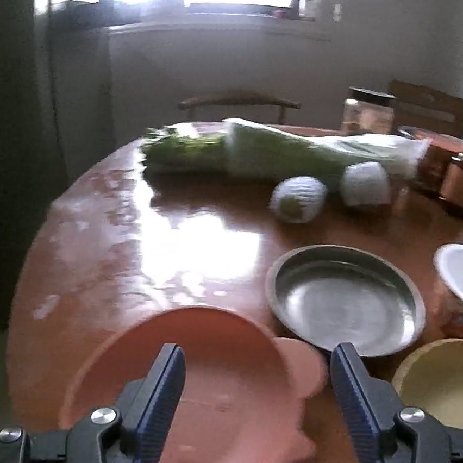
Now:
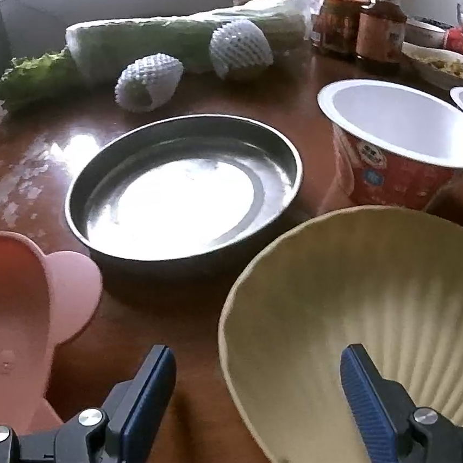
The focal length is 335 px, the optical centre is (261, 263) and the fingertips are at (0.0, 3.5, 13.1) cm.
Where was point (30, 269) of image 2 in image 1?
[253, 340]
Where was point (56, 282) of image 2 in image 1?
[289, 357]
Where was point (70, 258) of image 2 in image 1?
[295, 342]
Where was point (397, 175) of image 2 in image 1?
out of view
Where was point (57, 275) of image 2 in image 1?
[288, 352]
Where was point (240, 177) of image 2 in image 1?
[376, 303]
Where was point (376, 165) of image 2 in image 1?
out of view
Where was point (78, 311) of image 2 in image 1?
[310, 378]
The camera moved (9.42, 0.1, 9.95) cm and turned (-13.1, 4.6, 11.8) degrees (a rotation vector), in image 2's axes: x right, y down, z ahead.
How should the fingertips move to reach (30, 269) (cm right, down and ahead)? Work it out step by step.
In image 1: (253, 340)
Lens distortion: too large to triangulate
Depth ~ 13.1 cm
Right of the camera ~ -10.9 cm
Down from the camera ~ 0.3 cm
Offset = (right, down, depth) - fingertips = (-10.9, 0.3, 13.1) - (0.0, 3.5, 13.1) = (-10.9, -3.2, 0.0) cm
Between the fingers? no
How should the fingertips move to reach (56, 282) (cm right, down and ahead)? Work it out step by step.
In image 1: (289, 357)
Lens distortion: too large to triangulate
Depth ~ 12.2 cm
Right of the camera ~ -8.7 cm
Down from the camera ~ 0.8 cm
Offset = (right, down, depth) - fingertips = (-8.7, 0.8, 12.2) - (0.0, 3.5, 13.1) = (-8.7, -2.7, -0.9) cm
Between the fingers? no
